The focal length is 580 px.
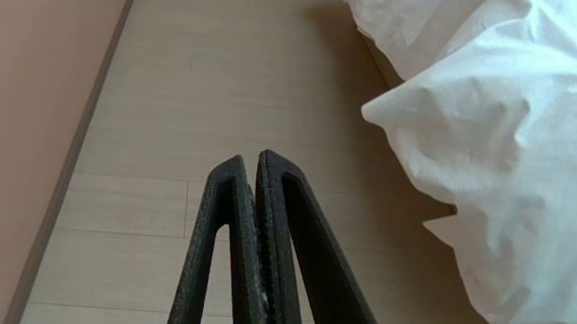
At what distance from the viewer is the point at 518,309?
0.721m

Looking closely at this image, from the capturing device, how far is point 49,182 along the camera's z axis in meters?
1.092

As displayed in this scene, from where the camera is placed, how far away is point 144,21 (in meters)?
2.123

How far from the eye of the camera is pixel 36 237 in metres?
1.005

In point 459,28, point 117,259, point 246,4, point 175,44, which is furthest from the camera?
point 246,4

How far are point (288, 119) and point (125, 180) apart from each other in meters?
0.544

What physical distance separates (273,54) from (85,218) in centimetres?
108.2

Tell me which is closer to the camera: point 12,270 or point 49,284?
point 12,270

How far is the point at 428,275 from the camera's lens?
1.187 meters

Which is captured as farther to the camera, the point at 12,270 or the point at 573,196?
the point at 12,270

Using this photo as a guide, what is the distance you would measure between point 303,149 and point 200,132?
0.876 feet

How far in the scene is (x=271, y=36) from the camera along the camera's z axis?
2.172 metres

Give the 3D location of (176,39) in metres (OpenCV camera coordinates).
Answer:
(-0.394, -0.428, 2.030)

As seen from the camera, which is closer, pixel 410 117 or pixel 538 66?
pixel 538 66

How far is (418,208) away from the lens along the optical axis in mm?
1371

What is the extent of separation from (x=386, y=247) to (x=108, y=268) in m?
0.567

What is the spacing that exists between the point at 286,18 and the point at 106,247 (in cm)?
151.6

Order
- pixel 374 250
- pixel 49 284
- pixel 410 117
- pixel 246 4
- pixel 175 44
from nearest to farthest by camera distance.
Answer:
1. pixel 410 117
2. pixel 49 284
3. pixel 374 250
4. pixel 175 44
5. pixel 246 4

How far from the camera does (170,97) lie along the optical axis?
1.651 metres

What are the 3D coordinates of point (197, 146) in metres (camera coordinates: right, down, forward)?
(-0.230, -0.040, 1.446)

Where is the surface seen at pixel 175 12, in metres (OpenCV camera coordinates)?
(-0.441, -0.582, 2.260)

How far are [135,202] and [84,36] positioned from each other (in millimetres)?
443

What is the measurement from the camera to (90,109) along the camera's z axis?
4.829ft
